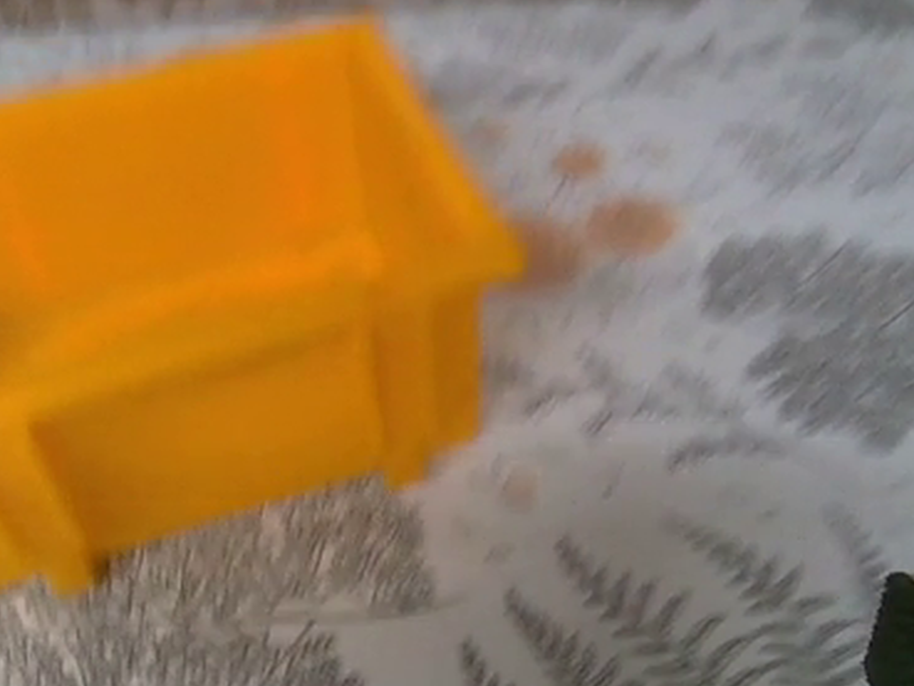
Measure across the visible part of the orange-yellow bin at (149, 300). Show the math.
Physical size: about 13.0 cm
Edge pixels: (85, 82), (187, 528)
Size in pixels = sqrt((187 - 85)^2 + (528 - 82)^2) = 458 px
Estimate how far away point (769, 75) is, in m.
0.40
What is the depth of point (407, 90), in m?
0.27
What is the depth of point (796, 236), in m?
0.33
